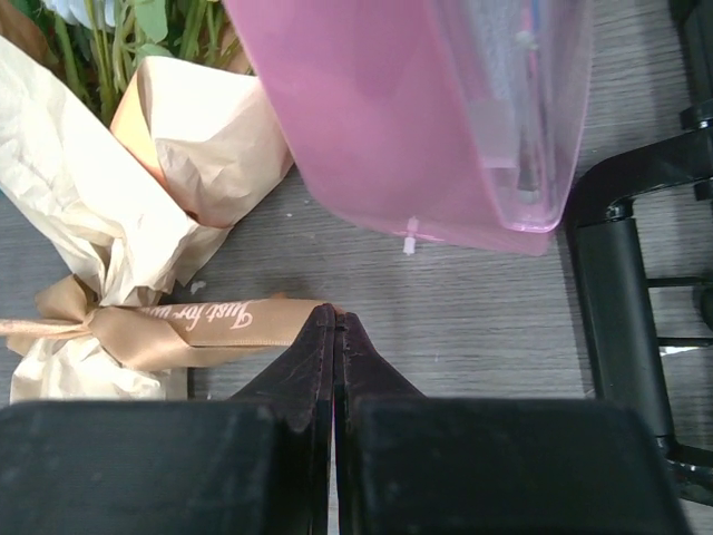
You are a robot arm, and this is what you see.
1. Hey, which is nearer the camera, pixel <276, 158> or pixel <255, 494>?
pixel <255, 494>
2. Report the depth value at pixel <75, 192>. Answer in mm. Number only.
189
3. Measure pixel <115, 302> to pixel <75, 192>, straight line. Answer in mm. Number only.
48
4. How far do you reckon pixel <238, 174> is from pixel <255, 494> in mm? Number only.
178
